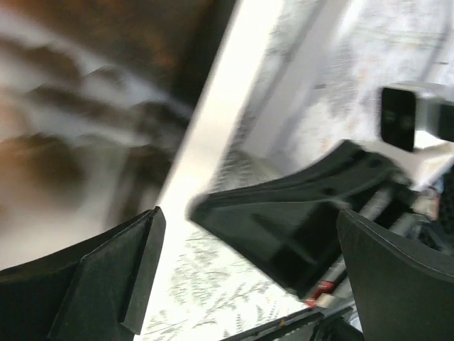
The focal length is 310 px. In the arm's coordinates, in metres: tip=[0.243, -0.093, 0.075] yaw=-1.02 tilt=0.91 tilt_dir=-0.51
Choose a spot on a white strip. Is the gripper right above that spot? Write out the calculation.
White strip: pixel (233, 74)
Going straight down, the gripper lands at: (198, 184)
Error right in the image ≈ 0.032 m
Error up in the image ≈ 0.056 m
Image right, in the arm's axes = (cos(yaw), sin(yaw)) = (cos(-1.02), sin(-1.02)) = (0.523, -0.852)
Image up, in the arm's axes = (-sin(yaw), cos(yaw)) = (0.852, 0.523)
Move = error right · image right + error up · image up = 0.032 · (0.523, -0.852) + 0.056 · (0.852, 0.523) = (0.064, 0.002) m
New position = tip + move = (0.243, -0.093) + (0.064, 0.002) = (0.307, -0.091) m
Length of the move = √(0.064² + 0.002²) = 0.064 m
Lined up (within 0.02 m)? 0.064 ≥ 0.02, so no
